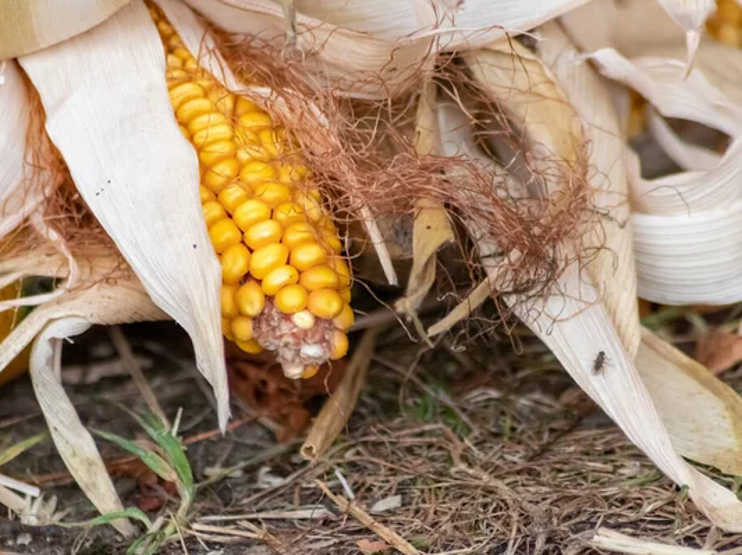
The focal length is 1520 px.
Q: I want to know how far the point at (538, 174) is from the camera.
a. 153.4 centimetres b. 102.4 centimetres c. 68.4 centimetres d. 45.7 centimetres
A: d.
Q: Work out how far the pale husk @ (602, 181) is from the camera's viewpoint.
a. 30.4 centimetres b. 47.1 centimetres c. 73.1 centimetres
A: b.
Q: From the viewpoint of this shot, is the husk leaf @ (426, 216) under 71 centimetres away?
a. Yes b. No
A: a.
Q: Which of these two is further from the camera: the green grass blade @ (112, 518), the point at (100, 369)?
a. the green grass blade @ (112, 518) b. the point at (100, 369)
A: b.
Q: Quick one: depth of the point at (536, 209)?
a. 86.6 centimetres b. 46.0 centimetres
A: b.
